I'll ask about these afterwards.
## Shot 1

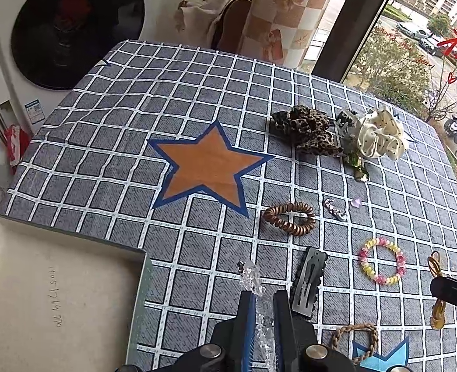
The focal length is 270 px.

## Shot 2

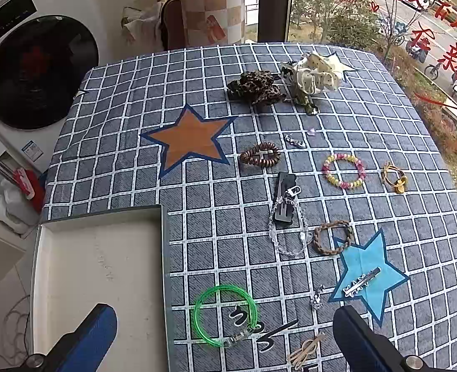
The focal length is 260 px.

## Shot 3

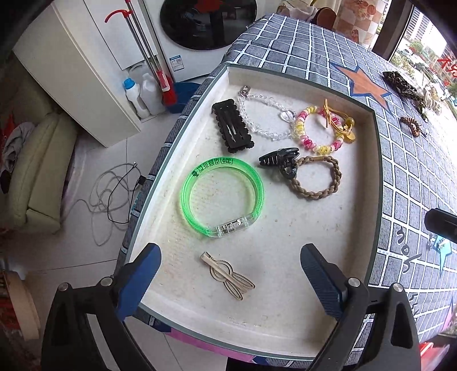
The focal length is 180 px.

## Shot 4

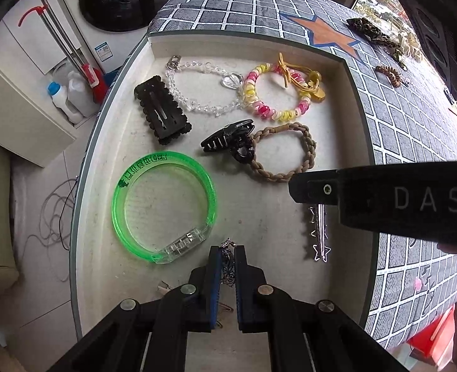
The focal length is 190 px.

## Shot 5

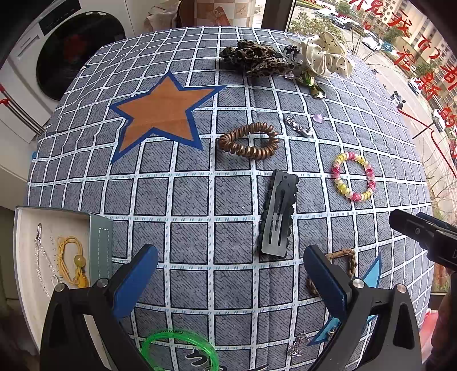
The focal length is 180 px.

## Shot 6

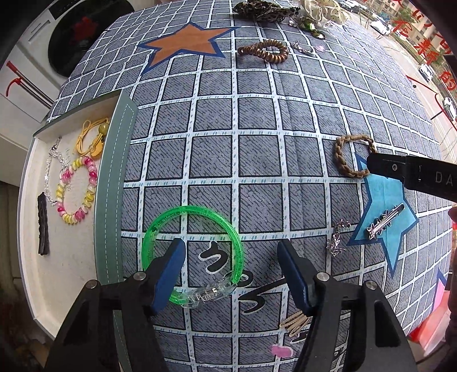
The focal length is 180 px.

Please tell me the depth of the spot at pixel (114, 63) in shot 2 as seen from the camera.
56.6 cm
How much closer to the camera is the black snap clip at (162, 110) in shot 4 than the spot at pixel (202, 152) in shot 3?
3.9 cm
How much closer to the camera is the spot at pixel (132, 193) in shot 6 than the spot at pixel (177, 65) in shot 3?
67.8 cm
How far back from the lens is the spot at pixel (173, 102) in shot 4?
15.4 cm
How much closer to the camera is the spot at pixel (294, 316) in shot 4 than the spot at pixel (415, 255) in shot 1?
24.9 cm
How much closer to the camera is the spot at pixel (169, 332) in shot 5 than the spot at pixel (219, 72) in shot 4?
5.3 cm
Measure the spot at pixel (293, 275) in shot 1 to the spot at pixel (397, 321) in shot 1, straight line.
15.0 cm
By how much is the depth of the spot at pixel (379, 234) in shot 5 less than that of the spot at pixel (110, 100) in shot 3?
45.1 cm
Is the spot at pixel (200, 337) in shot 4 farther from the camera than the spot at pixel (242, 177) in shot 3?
nope
